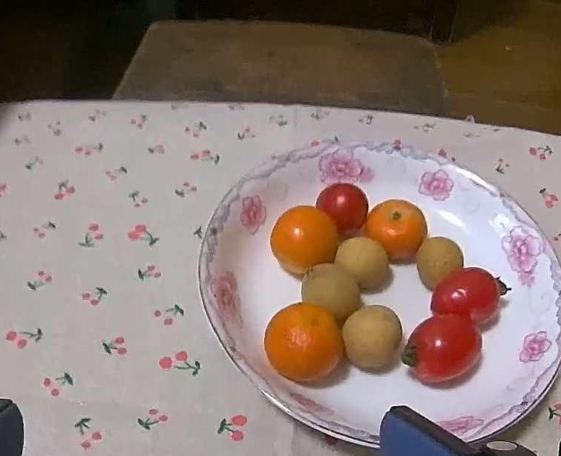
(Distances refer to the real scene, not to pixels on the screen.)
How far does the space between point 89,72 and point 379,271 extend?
0.523 m

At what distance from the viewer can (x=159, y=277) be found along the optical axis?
293 millimetres

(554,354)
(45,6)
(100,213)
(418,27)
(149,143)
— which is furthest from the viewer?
(418,27)

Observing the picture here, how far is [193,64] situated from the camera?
1.537ft

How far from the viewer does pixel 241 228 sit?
0.288 metres

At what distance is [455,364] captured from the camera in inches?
9.37

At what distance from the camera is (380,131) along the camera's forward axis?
385 mm

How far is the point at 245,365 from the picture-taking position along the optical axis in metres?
0.222

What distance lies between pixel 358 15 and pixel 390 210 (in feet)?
2.796

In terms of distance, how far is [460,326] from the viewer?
0.793ft

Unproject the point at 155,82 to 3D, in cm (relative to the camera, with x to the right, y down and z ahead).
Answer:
(-10.2, -12.3, 44.6)

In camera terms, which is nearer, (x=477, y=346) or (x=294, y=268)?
(x=477, y=346)

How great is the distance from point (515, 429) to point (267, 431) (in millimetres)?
121

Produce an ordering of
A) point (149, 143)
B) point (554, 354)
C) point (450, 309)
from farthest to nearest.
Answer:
point (149, 143)
point (450, 309)
point (554, 354)

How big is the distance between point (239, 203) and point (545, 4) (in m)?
1.381

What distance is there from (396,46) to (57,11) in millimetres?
359

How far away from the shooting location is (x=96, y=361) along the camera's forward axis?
25.2cm

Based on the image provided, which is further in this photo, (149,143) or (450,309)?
(149,143)

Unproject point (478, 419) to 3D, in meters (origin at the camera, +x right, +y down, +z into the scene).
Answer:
(0.086, 0.079, 0.218)

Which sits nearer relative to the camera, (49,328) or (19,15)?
(49,328)

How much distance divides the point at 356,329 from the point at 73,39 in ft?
1.707

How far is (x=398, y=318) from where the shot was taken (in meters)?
0.253

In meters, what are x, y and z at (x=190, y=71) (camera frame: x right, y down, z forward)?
(-0.075, -0.136, 0.461)
